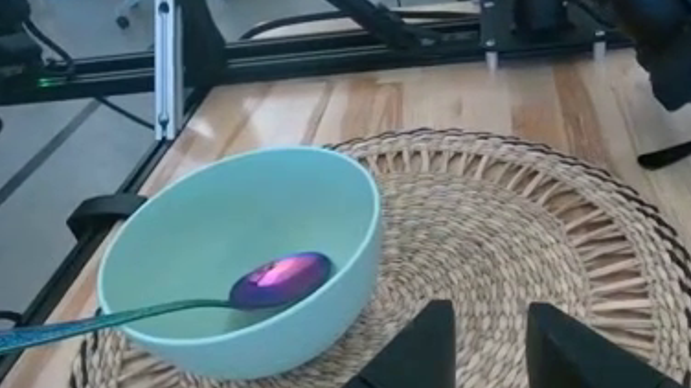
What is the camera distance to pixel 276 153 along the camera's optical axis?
14.69 inches

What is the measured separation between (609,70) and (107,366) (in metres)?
0.48

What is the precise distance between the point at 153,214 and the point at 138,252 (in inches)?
0.94

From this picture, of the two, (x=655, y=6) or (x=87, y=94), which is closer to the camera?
(x=655, y=6)

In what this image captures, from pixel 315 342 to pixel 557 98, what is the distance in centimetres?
34.3

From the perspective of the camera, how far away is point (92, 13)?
3913mm

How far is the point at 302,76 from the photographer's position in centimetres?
66.4

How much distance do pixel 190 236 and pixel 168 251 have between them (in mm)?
14

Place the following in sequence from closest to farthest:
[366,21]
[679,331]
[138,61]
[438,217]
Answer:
1. [679,331]
2. [438,217]
3. [366,21]
4. [138,61]

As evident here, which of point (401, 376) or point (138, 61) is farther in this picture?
point (138, 61)

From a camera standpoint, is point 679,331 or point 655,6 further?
point 655,6

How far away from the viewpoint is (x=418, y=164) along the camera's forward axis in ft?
1.55

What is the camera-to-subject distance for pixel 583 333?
85 mm

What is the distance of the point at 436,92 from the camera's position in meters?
0.57

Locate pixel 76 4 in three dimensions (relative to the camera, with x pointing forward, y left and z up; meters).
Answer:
(4.145, 1.689, 1.199)

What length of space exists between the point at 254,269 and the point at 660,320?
231 millimetres

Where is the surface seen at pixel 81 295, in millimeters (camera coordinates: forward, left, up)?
(434, 178, -70)

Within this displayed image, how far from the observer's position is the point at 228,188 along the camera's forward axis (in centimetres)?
36.7

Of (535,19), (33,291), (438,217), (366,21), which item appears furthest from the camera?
(366,21)

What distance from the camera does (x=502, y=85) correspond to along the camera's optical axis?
0.56 m

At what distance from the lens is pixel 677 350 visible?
28.2 centimetres

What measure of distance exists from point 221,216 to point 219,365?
106 mm

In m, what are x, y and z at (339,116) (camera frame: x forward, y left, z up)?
(0.571, 0.004, 0.072)
